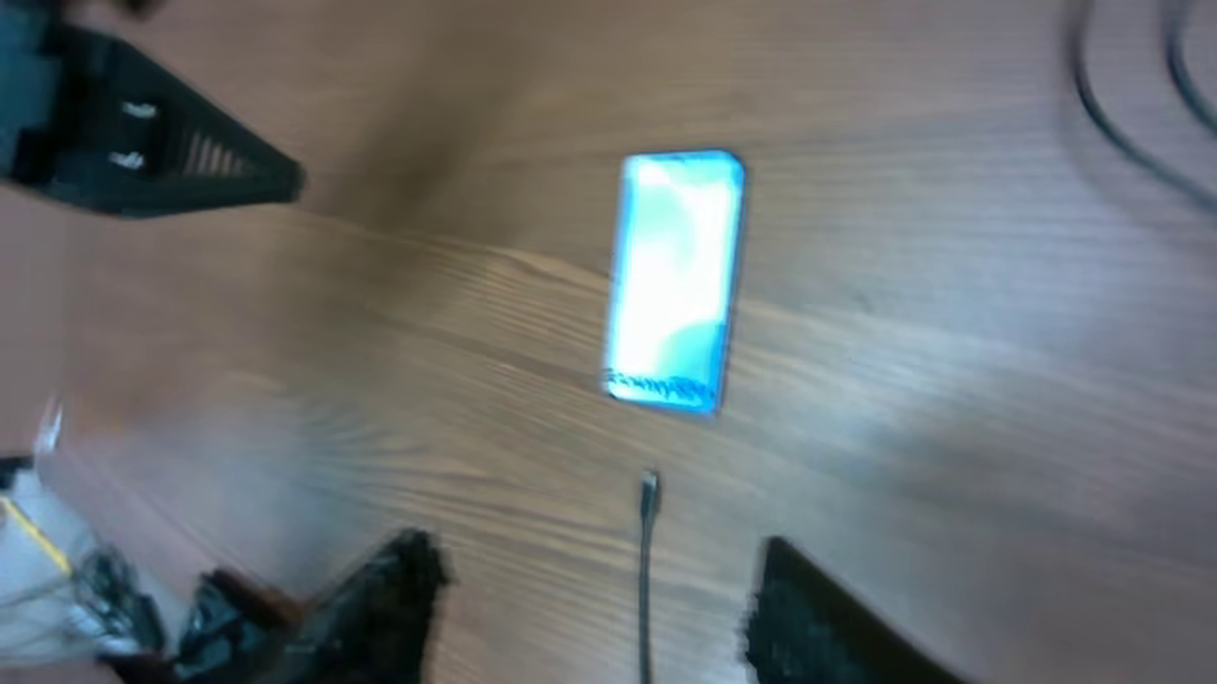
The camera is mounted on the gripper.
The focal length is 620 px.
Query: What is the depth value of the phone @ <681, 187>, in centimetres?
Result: ~38.8 cm.
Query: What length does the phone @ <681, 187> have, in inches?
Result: ~6.3 in.
